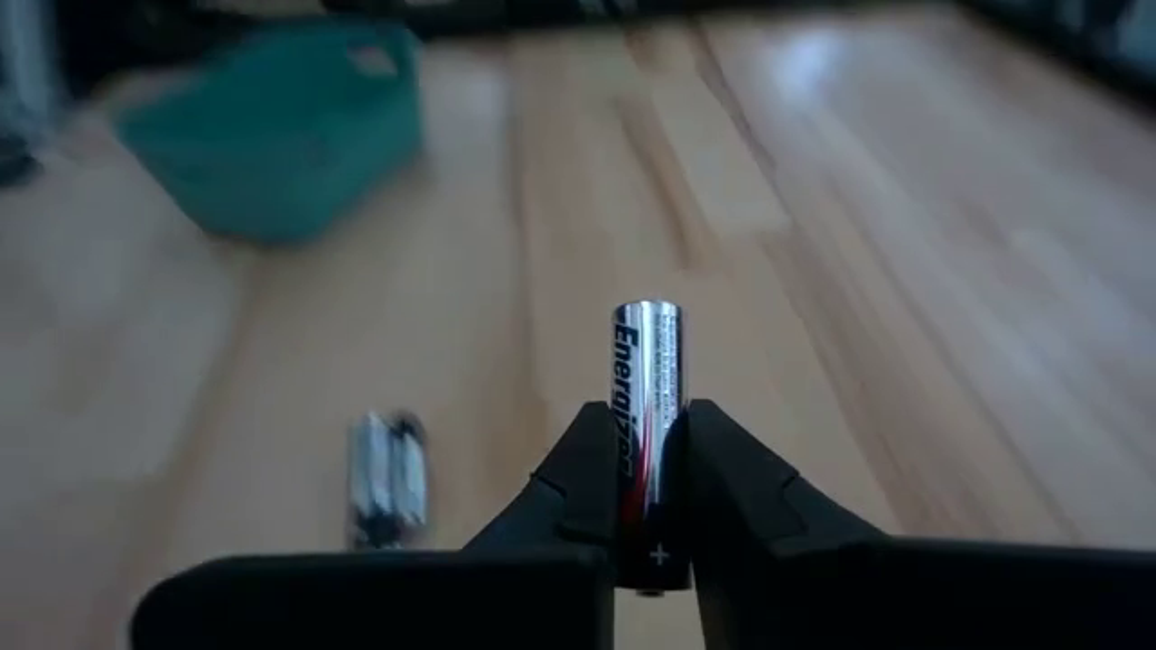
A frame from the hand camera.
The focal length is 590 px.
> Next, the distance between the silver-and-black battery at (647, 394) and the silvery battery at (387, 452). Answer in a sentence.
I get 13.1 cm.
> Which is nearer to the camera, would you say: the silver-and-black battery at (647, 394) or the teal tray at (250, 150)? Tell me briefly.
The silver-and-black battery, by the look of it.
> The teal tray at (250, 150) — how wide is it in reality? Tell me briefly.
Around 15.5 cm, I'd say.
